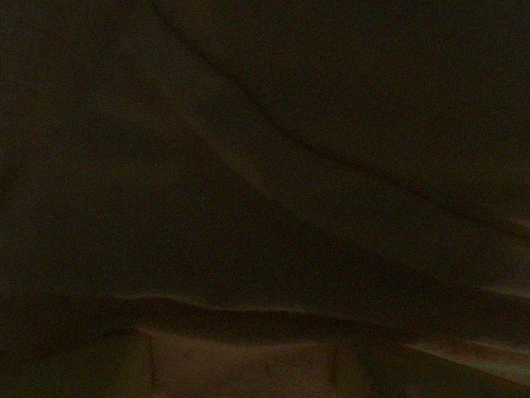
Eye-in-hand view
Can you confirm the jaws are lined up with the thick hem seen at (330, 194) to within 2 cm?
no

